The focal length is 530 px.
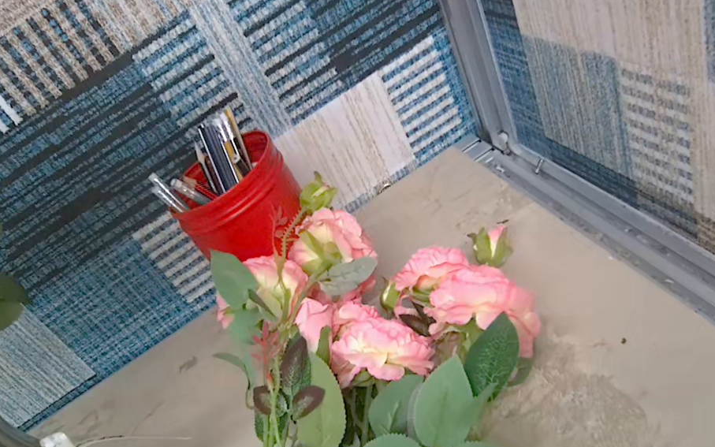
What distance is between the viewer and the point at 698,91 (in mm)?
368

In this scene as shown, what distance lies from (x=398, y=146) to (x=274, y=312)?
12.17 inches

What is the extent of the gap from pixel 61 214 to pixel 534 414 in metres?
0.50

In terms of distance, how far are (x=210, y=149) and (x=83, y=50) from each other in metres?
0.16

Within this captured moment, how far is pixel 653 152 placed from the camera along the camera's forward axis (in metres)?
0.44

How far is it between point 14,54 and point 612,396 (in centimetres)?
56.4

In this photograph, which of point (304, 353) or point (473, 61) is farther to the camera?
point (473, 61)

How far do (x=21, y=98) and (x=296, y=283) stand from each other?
1.063 ft

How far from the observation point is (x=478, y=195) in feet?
1.79

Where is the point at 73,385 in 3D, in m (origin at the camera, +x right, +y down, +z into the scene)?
(-0.351, 0.188, 0.637)

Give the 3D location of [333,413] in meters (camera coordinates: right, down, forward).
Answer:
(-0.015, 0.116, 0.335)

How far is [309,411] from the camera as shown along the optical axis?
342 mm

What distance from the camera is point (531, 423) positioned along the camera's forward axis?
33.7cm

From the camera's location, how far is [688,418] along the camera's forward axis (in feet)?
0.98

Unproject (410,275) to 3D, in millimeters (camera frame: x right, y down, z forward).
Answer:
(40, 39, 405)

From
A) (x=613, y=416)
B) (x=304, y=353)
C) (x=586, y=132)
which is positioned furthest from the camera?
(x=586, y=132)

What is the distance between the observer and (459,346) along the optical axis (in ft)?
1.16

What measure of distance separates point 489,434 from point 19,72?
0.51 meters

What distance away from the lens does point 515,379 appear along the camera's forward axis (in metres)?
0.36

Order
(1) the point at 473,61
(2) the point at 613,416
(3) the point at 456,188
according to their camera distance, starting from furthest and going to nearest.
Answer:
(1) the point at 473,61
(3) the point at 456,188
(2) the point at 613,416

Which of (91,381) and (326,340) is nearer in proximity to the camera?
(326,340)

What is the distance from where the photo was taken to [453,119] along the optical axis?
2.179ft

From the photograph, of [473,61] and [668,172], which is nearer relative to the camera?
[668,172]
